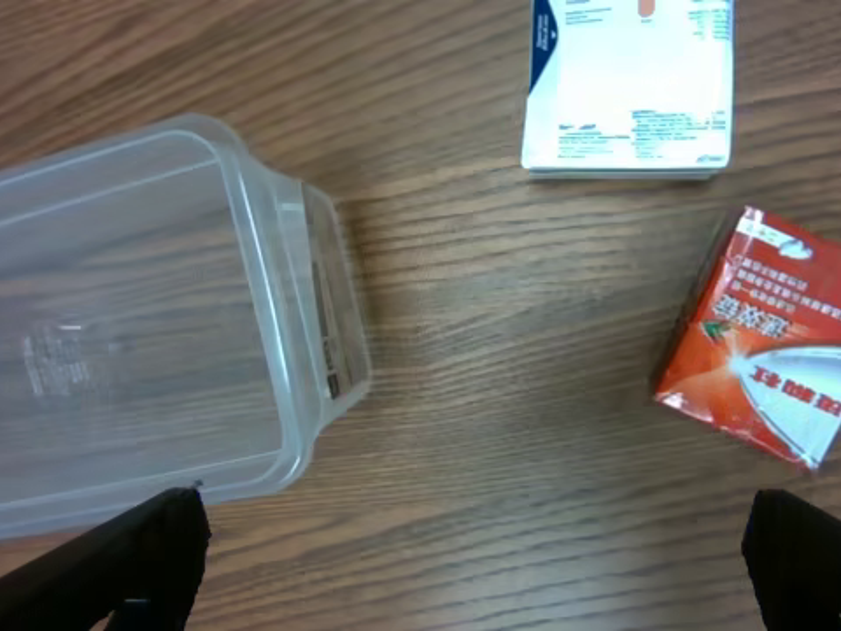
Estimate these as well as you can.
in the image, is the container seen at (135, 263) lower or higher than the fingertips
Higher.

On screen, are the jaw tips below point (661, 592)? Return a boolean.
False.

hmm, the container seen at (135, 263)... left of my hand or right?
Left.

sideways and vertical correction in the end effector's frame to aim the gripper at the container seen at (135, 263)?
0.186 m left, 0.034 m down.

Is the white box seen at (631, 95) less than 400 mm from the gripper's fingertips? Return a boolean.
True

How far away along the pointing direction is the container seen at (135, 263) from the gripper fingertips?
0.224 m.

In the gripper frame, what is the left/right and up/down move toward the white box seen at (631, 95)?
0.062 m right, 0.057 m up.

